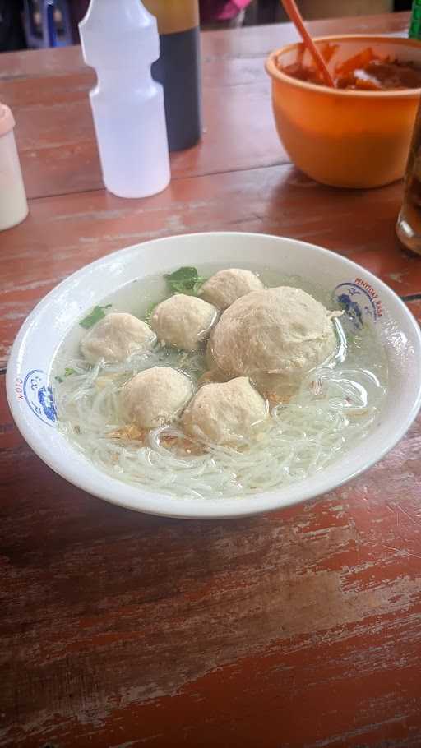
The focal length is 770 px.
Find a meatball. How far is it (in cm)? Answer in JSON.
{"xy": [274, 334], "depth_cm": 35.1}
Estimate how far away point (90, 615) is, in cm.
29.9
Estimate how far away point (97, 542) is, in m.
0.320
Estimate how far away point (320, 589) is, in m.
0.305
